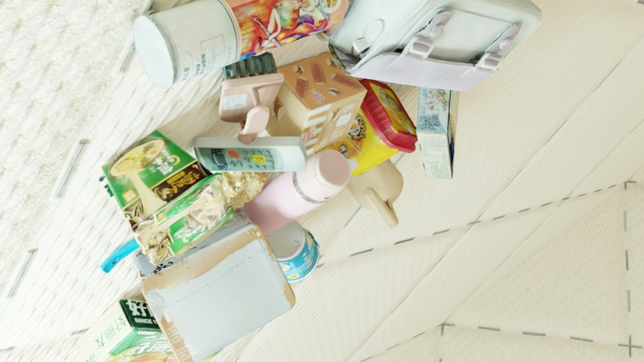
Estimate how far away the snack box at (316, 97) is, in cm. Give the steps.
Edges: (315, 55), (315, 152)
Actual size across the view ~ 12.2 cm
Size in the image = 152 - 55 = 97 px
Focal length ~ 760 px
Depth = focal length * actual size / size in the image = 760 * 12.2 / 97 = 95.6 cm
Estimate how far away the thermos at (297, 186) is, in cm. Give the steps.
Edges: (250, 220), (347, 161)
Actual size across the view ~ 15.7 cm
Size in the image = sqrt((347 - 250)**2 + (220 - 161)**2) = 114 px
Depth = focal length * actual size / size in the image = 760 * 15.7 / 114 = 104.7 cm
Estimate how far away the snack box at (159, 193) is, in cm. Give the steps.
Edges: (156, 131), (156, 263)
Actual size across the view ~ 15.0 cm
Size in the image = 263 - 131 = 132 px
Depth = focal length * actual size / size in the image = 760 * 15.0 / 132 = 86.4 cm
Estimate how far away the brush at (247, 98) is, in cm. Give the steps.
Edges: (271, 53), (239, 140)
Actual size across the view ~ 10.2 cm
Size in the image = sqrt((271 - 239)**2 + (140 - 53)**2) = 93 px
Depth = focal length * actual size / size in the image = 760 * 10.2 / 93 = 83.4 cm
